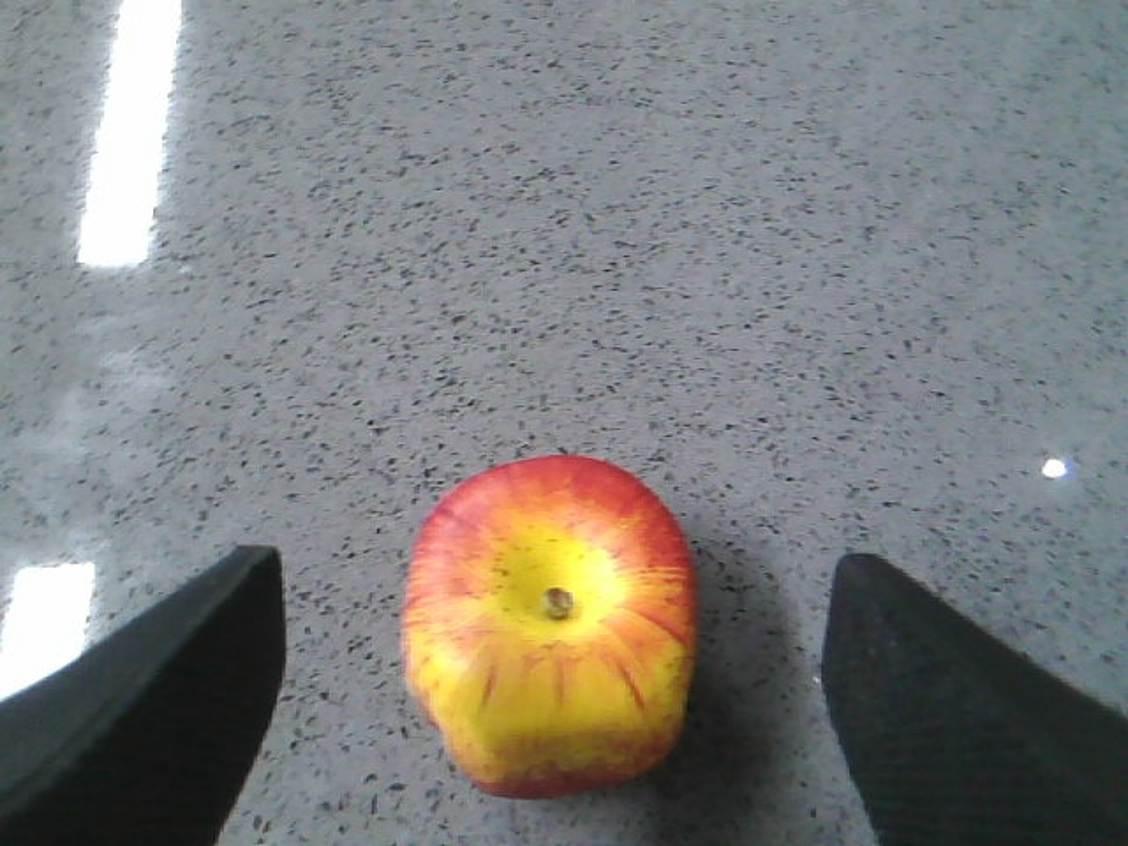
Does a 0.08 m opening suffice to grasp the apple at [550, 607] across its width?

Yes.

